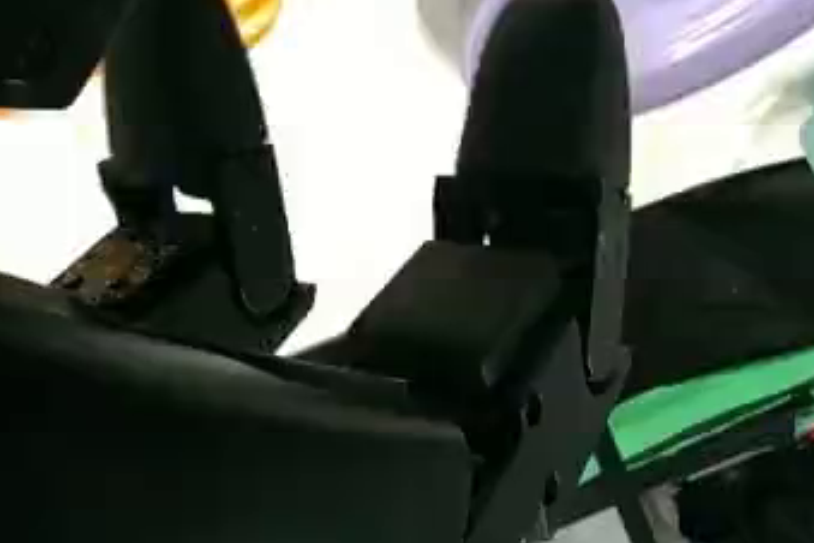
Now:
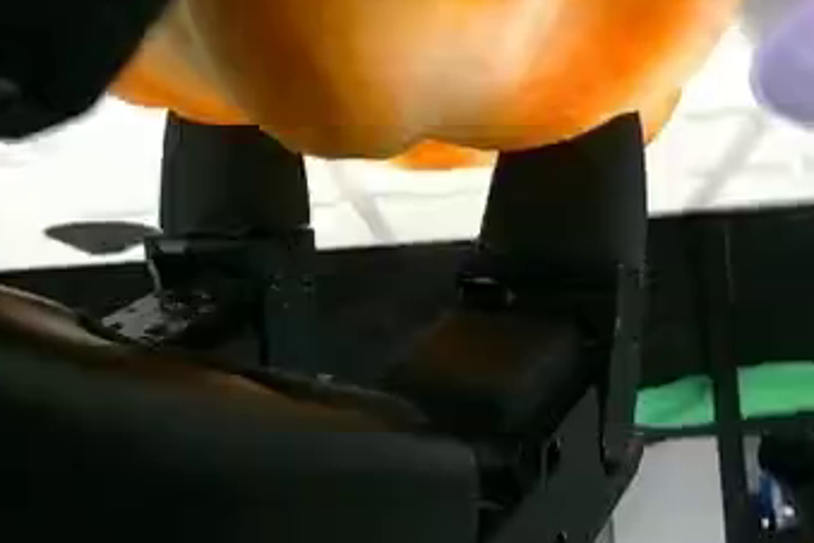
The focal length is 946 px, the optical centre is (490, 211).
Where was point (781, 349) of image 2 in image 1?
[635, 380]
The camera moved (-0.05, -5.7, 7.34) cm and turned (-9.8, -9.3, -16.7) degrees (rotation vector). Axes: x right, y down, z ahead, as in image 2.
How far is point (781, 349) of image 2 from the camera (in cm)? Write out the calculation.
Match in image 1: (635, 380)
Lens distortion: small
Corrected for the turn = (635, 380) rotated by (9.8, 9.3, 16.7) degrees = (758, 279)
Shift in y = 279 - 349 = -70 px
Pixels from centre = 279 - 211 = 68 px
Depth = (focal length * move down - pixels from centre * move ahead) / shift = (946 * (-5.7) - 68 * 7.34) / (-70) = (-5392.2 - 499.12) / (-70) = -5891.32 / (-70) = 84.2 cm
